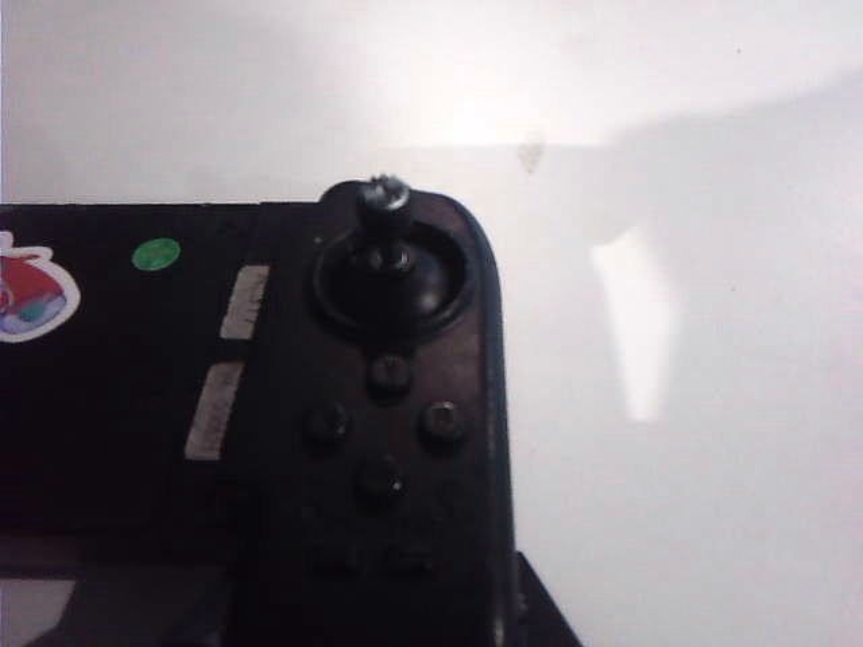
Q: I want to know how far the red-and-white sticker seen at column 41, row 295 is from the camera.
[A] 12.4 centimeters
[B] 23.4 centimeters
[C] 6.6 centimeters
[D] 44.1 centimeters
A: A
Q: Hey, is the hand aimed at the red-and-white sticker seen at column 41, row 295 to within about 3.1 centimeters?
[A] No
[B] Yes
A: A
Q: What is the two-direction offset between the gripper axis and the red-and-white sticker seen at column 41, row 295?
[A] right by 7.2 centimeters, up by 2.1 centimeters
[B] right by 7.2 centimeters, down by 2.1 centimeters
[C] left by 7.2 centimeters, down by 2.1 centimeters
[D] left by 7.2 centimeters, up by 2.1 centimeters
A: D
